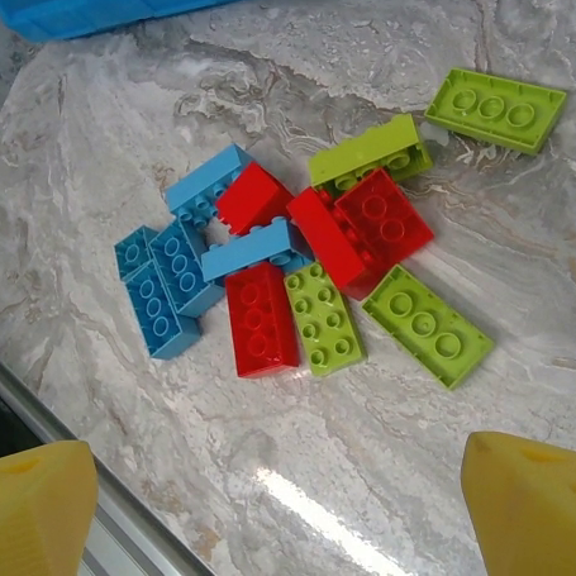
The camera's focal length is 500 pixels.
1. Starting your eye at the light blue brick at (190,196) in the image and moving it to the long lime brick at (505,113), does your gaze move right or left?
Right.
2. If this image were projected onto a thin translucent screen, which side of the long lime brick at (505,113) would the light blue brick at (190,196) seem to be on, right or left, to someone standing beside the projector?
Left.
